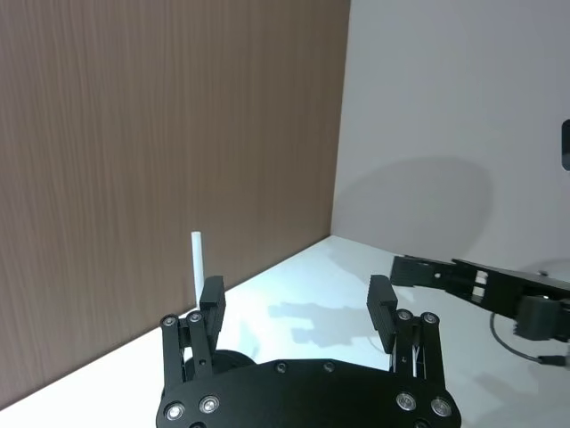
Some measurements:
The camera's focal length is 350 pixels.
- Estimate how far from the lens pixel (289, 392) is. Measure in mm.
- Approximately 124 mm.
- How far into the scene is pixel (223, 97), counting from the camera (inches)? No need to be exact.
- Approximately 21 in.
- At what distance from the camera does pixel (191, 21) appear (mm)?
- Approximately 449 mm.
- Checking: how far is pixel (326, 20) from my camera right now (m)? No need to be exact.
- Approximately 0.69 m.
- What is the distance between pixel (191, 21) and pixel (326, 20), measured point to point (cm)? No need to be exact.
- Approximately 35 cm.
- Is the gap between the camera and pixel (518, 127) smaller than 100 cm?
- Yes.
